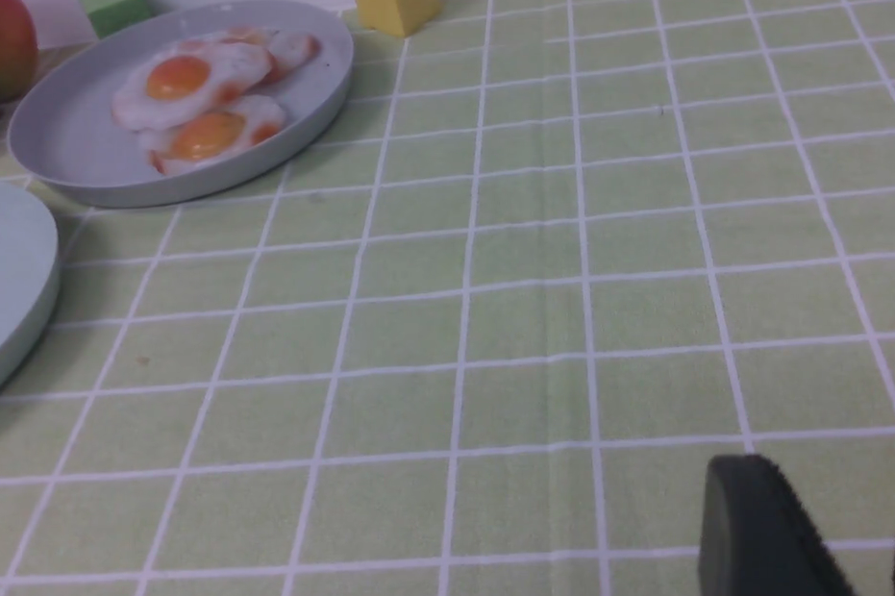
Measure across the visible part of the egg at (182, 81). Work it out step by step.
Actual size ≈ 8.8 cm
Edge pixels: (111, 113), (262, 47)
Apparent size = √((262 - 111)² + (113 - 47)²) = 165 px
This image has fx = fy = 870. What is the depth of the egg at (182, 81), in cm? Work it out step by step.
Distance from the camera = focal length · actual size / apparent size = 870 · 8.8 / 165 = 46.4 cm
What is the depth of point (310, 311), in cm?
35.3
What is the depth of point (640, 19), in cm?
48.4
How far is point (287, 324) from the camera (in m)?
0.349
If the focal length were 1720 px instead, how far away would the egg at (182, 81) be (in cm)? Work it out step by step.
Distance from the camera = focal length · actual size / apparent size = 1720 · 8.8 / 165 = 91.7 cm
